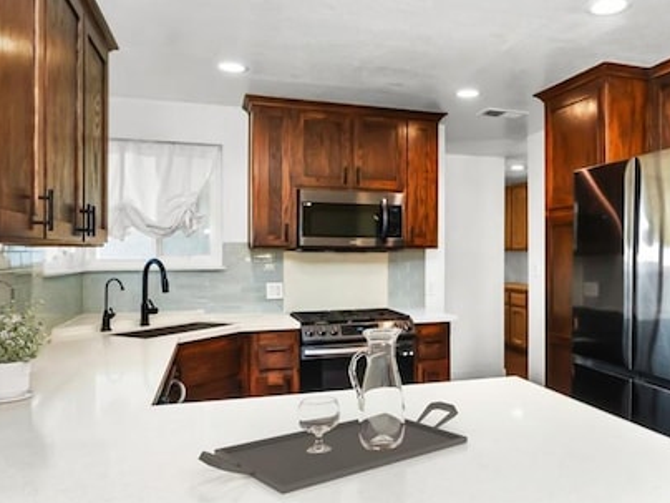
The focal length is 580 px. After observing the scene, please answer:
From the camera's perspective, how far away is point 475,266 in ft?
18.6

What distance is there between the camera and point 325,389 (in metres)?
3.50

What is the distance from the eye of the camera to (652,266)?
7.38ft

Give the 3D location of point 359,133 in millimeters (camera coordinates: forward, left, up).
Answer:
(3931, -171, 786)

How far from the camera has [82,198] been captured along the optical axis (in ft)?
7.08

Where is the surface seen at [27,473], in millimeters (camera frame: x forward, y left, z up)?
(1178, 572, -419)

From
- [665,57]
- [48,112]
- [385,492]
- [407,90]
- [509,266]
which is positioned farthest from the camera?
[509,266]

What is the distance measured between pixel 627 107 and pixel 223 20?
6.81 feet

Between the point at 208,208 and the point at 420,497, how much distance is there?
3330 millimetres

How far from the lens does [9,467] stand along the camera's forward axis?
1.22 metres

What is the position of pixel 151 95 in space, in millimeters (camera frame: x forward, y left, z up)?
(3872, 1131, 978)

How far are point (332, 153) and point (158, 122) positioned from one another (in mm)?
1152

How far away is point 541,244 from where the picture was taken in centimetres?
411

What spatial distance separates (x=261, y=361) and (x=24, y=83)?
227 cm

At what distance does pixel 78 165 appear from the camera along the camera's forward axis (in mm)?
2103

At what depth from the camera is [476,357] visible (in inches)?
223

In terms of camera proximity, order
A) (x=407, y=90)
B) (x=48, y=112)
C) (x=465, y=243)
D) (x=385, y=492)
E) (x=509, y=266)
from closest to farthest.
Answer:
(x=385, y=492)
(x=48, y=112)
(x=407, y=90)
(x=465, y=243)
(x=509, y=266)

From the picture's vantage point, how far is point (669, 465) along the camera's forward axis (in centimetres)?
109

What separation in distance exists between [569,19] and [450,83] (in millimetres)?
1046

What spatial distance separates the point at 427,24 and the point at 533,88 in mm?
1197

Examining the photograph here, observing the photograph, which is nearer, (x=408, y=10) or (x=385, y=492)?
(x=385, y=492)

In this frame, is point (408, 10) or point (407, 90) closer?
point (408, 10)

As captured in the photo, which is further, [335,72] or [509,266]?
[509,266]
